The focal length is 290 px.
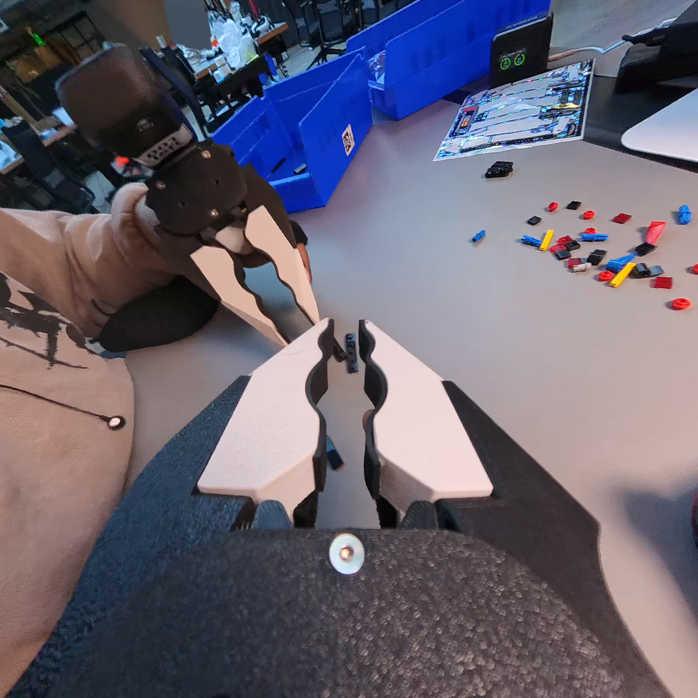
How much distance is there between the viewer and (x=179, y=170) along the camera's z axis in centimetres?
21.3

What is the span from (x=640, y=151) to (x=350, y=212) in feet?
0.96

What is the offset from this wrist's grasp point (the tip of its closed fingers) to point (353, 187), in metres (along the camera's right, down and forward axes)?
(0.007, -0.221, 0.274)

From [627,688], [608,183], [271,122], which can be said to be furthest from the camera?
[271,122]

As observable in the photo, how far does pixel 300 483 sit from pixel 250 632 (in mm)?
30

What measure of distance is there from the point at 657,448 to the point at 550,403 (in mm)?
48

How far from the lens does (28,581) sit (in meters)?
0.17

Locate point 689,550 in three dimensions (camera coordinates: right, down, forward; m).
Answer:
(0.146, 0.086, 0.125)

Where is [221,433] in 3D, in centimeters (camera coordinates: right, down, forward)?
(-3.3, 2.2, 7.6)

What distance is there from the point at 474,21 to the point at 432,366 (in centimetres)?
56.8

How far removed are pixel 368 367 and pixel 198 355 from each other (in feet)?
0.89

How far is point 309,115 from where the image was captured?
1.141ft

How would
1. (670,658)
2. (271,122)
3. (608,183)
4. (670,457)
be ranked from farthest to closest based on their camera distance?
(271,122) > (608,183) > (670,457) > (670,658)

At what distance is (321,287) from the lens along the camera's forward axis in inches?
12.47

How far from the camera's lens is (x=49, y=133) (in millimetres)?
3013

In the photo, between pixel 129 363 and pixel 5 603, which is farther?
pixel 129 363

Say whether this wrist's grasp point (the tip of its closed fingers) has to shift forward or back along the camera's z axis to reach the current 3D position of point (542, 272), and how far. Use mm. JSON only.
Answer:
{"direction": "forward", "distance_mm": 79}

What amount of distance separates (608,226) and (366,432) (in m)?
0.29

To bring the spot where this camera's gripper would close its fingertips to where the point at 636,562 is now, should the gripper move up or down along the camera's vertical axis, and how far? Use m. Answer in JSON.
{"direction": "down", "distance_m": 0.108}

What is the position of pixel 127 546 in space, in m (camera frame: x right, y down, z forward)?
(-0.041, 0.036, 0.054)

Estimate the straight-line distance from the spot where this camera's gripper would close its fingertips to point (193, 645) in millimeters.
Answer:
127

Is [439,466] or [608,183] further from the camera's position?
[608,183]

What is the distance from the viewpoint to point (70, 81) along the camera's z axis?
131 millimetres

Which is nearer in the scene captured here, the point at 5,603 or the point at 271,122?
the point at 5,603

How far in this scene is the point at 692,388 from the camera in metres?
0.16

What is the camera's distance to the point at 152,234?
0.28m

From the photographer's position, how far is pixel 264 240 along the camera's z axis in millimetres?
225
